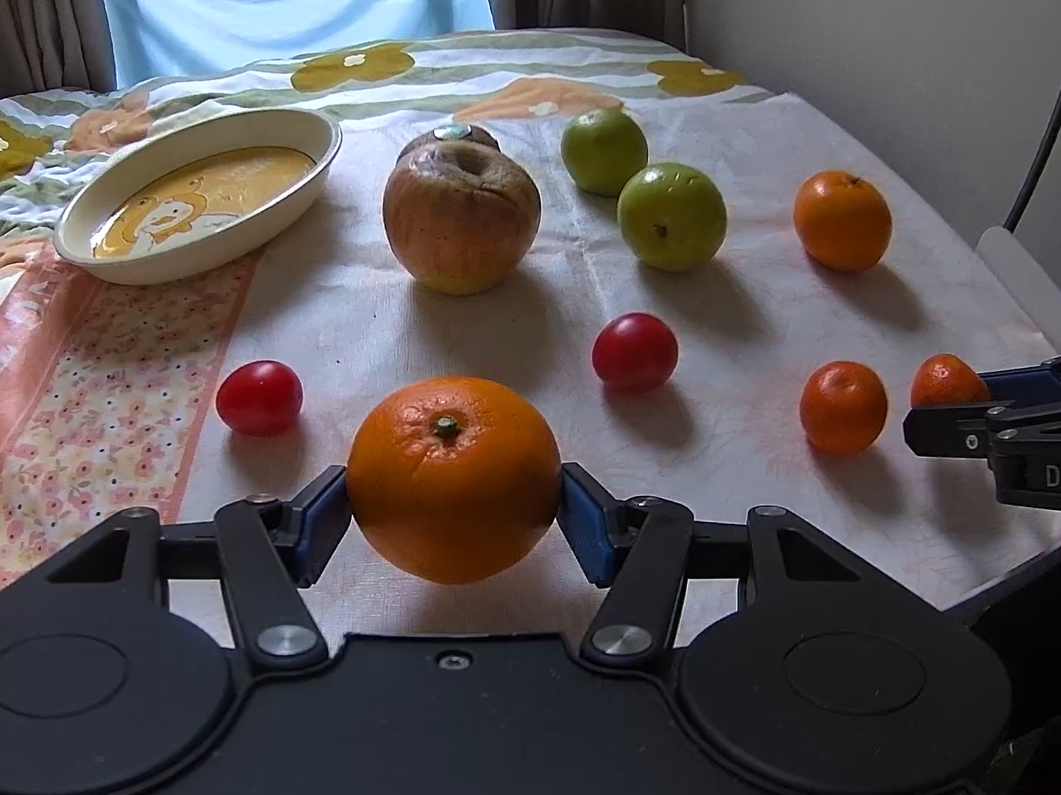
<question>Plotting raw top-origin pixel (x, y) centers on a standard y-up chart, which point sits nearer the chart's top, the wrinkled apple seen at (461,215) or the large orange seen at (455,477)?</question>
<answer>The large orange.</answer>
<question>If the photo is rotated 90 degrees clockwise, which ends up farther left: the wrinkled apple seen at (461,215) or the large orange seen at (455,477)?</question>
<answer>The large orange.</answer>
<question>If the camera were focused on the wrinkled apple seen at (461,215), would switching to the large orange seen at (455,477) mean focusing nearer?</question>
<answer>Yes.</answer>
